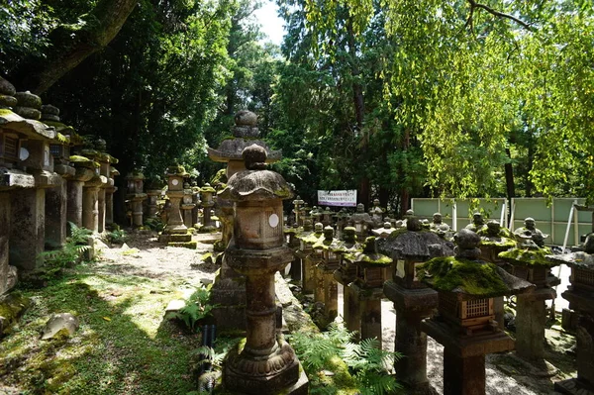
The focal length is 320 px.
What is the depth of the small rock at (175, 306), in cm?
426.0
